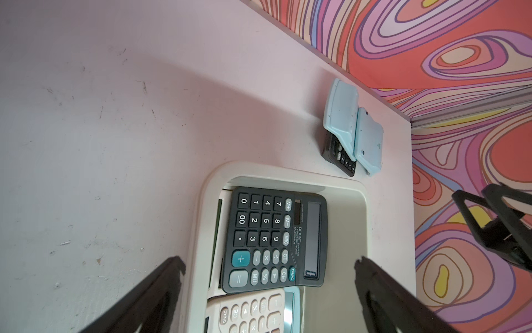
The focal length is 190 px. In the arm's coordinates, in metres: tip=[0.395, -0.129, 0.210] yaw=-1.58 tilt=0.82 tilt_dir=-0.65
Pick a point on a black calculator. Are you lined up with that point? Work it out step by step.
Black calculator: at (276, 241)
Spot straight below the gripper: (190, 222)
Gap right in the image ≈ 0.096 m
Gap up in the image ≈ -0.022 m
Image right, in the arm's axes = (cos(yaw), sin(yaw)) = (cos(-1.58), sin(-1.58)) = (-0.009, -1.000)
Image up, in the arm's axes = (-sin(yaw), cos(yaw)) = (1.000, -0.009)
Move = gap right · image right + gap up · image up = 0.096 · (-0.009, -1.000) + (-0.022) · (1.000, -0.009) = (-0.023, -0.096) m
Target = tip + move = (0.395, -0.129) + (-0.023, -0.096) = (0.372, -0.225) m
Distance to move = √((-0.023)² + (-0.096)²) = 0.099 m
Lined up (within 0.02 m)? 0.099 ≥ 0.02, so no
